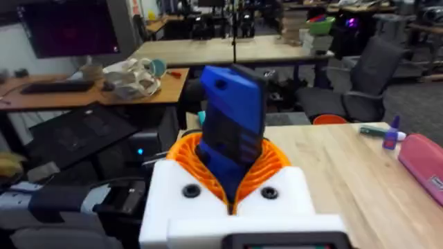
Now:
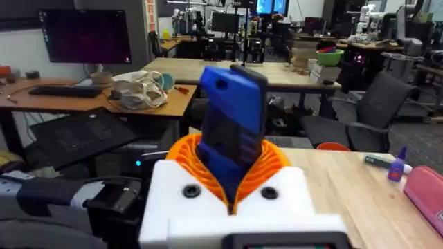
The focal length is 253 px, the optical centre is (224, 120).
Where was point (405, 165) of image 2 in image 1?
[399, 133]
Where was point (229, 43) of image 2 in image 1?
[217, 18]
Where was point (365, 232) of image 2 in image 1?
[363, 202]
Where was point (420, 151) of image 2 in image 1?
[415, 111]
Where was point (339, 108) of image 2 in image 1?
[334, 75]
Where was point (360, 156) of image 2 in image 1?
[355, 128]
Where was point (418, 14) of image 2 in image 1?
out of view
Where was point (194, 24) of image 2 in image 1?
[179, 2]
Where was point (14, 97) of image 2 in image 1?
[6, 98]
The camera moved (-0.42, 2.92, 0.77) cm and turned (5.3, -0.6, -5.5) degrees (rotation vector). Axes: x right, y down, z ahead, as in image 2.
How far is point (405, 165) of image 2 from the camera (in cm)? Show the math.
Match in image 1: (399, 133)
Lens distortion: small
Corrected for the turn = (399, 133) rotated by (-5.3, 0.6, 5.5) degrees = (402, 174)
Parallax in y = 174 - 165 = 9 px, too small to triangulate
Estimated depth ~ 83.0 cm
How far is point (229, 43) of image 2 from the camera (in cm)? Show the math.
Match in image 1: (217, 18)
Lens distortion: small
Corrected for the turn = (217, 18) rotated by (-5.3, 0.6, 5.5) degrees = (228, 44)
Parallax in x = 228 - 229 = -1 px, too small to triangulate
Estimated depth ~ 428.8 cm
